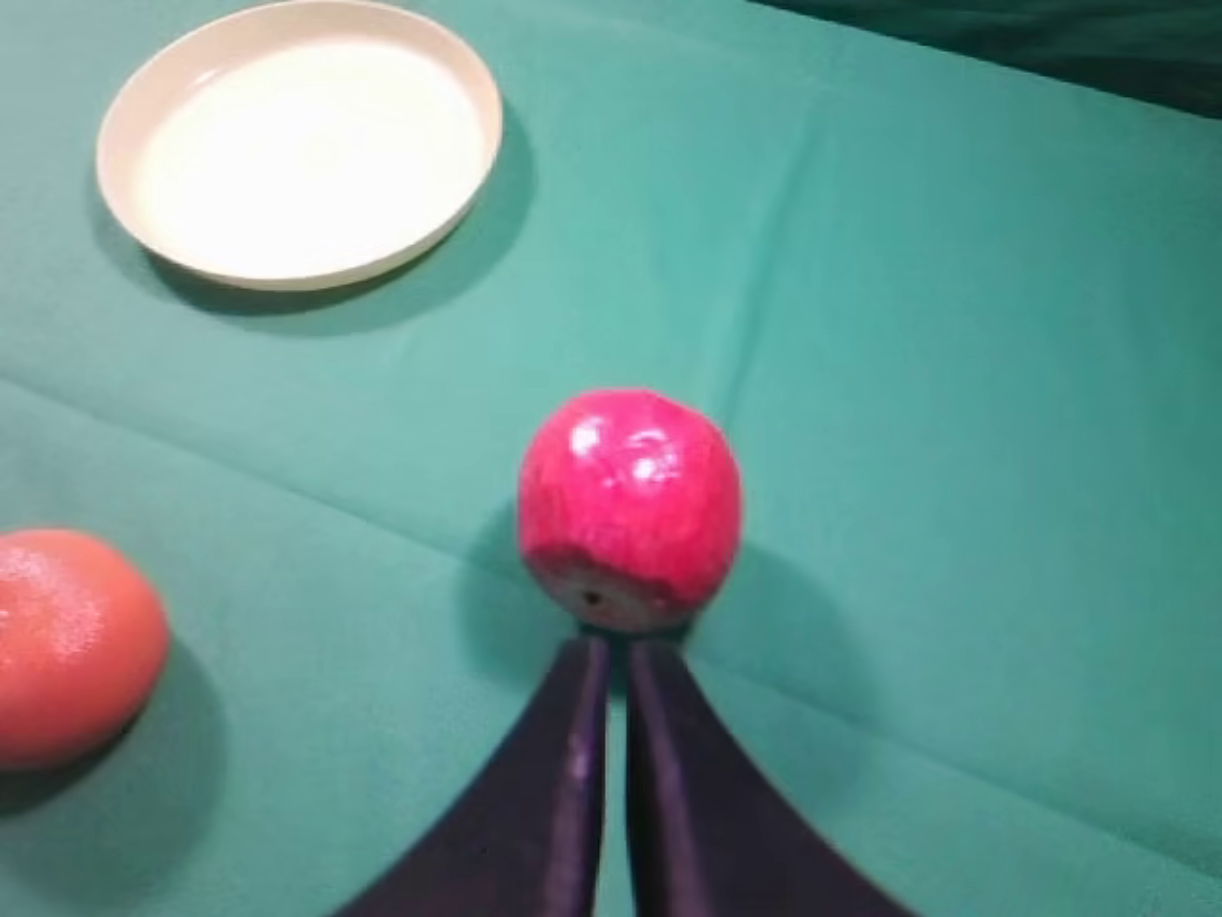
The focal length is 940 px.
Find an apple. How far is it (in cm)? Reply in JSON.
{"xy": [629, 505], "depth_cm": 28.1}
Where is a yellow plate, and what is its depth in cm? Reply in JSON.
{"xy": [298, 140], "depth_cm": 45.6}
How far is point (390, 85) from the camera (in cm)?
47.3
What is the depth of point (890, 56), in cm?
49.0
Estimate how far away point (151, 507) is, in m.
0.363
